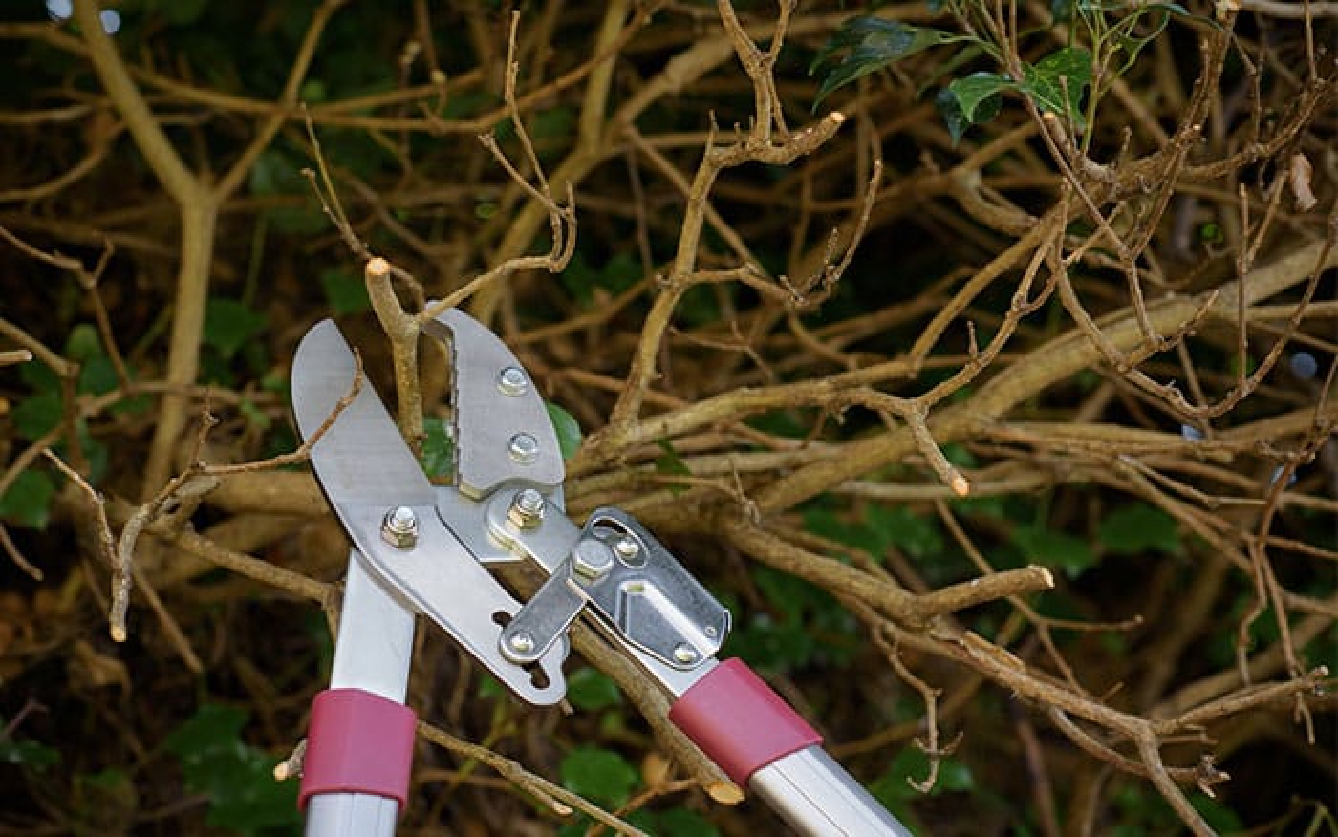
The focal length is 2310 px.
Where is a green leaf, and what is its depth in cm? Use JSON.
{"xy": [872, 48], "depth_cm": 112.2}
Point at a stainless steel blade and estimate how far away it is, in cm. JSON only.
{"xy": [400, 484], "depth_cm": 104.1}
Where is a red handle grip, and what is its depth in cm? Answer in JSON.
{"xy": [740, 721], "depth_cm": 99.5}
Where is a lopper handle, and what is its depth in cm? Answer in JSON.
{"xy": [776, 755], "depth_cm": 98.6}
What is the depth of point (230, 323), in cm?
149.4
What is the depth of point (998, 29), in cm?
107.8
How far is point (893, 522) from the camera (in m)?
1.478
